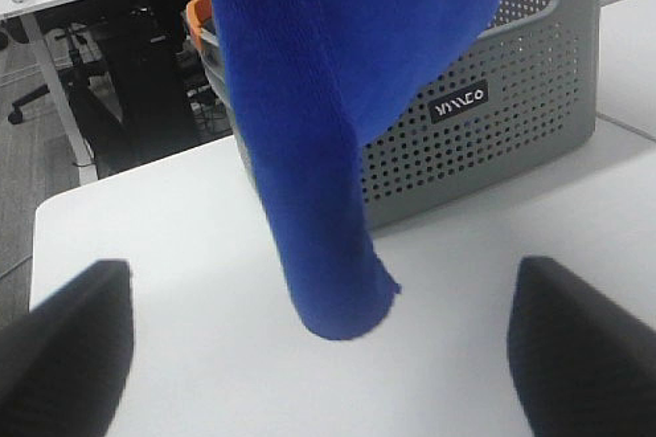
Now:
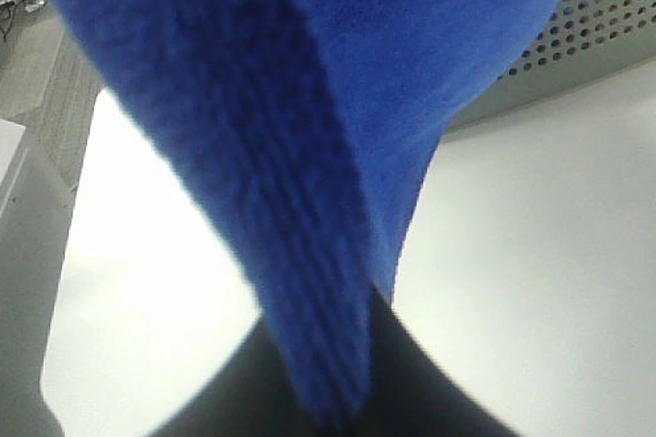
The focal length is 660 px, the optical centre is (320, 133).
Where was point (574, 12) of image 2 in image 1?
[462, 139]
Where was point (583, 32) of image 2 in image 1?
[469, 154]
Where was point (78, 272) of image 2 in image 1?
hidden
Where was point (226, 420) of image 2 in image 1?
on the gripper
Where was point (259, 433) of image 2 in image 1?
on the gripper
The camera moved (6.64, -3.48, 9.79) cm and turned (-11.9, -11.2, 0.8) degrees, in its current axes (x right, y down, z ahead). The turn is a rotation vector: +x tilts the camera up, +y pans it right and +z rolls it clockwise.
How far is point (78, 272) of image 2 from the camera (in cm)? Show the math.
In image 1: hidden, so can't triangulate
Depth by eye ~ 44.6 cm
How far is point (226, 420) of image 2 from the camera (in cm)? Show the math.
In image 1: it moves with the camera, so can't triangulate
Depth by eye ~ 6.9 cm
